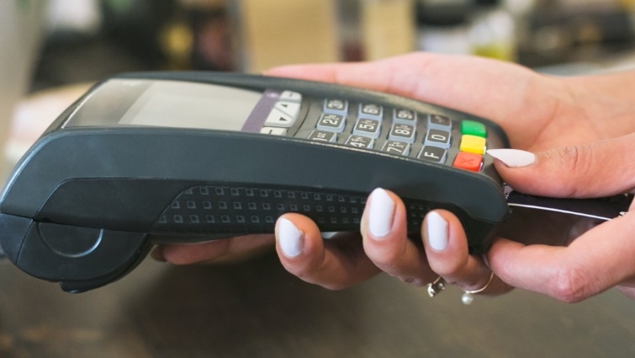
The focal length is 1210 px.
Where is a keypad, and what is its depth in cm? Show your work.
Pixel: (378, 129)
Edge pixels: (263, 110), (485, 147)
Apparent size = √((485 - 263)² + (147 - 110)²) = 225 px
True size ≈ 8.5 cm
Depth = focal length × true size / apparent size = 1210 × 8.5 / 225 = 45.7 cm
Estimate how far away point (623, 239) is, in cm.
41.4
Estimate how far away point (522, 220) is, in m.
0.47
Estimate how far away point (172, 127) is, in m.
0.43
